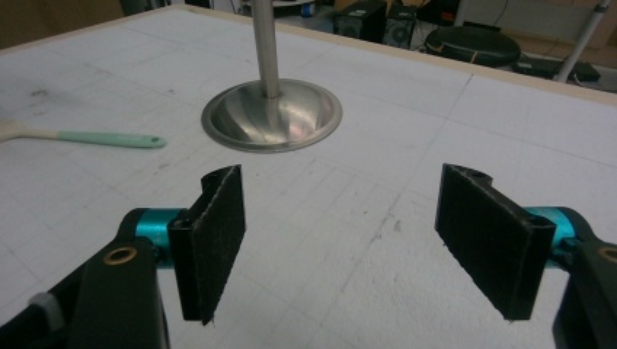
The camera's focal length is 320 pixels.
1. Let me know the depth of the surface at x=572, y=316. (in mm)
63 mm or so.
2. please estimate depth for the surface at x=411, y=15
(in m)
Roughly 1.675 m.
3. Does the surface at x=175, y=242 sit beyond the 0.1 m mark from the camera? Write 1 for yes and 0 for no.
0
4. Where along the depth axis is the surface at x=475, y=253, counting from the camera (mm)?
The camera is 85 mm from the surface at x=475, y=253.
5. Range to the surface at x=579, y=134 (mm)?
Maybe 306 mm.
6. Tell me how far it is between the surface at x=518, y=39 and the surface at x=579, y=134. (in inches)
Best guess: 68.5 in.
